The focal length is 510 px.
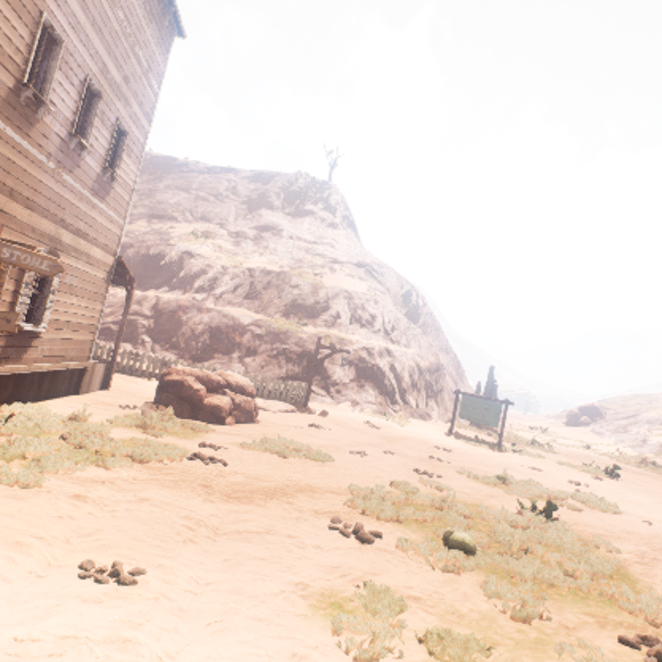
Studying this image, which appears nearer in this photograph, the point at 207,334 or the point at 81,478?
the point at 81,478

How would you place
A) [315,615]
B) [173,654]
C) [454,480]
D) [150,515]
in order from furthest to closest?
[454,480] → [150,515] → [315,615] → [173,654]

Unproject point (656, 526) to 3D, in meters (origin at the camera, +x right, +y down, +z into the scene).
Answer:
(8.05, 4.82, 11.80)

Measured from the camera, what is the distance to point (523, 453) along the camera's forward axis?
71.5 ft

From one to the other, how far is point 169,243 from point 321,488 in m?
28.4

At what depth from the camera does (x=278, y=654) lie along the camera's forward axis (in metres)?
4.39

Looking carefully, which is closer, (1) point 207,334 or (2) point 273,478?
(2) point 273,478

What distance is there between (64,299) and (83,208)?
2.14 metres

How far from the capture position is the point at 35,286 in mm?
11162

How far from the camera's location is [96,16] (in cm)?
1082

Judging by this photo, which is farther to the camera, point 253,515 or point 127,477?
point 127,477

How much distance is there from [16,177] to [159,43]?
744cm

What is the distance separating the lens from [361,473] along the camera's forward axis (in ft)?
38.4

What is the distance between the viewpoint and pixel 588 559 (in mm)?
8082

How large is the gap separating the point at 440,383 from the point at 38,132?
25.0 metres

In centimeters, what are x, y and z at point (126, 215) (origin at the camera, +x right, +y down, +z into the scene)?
(-574, -332, 1518)

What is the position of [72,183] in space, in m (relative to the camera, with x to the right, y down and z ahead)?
(-5.46, -3.18, 11.52)

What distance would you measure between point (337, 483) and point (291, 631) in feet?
18.5

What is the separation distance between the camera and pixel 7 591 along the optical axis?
4748mm

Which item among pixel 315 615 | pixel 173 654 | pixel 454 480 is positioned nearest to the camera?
pixel 173 654

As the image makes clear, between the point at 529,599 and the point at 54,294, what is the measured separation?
11035 millimetres

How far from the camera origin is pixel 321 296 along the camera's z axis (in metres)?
30.7

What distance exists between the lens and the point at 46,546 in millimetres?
5615
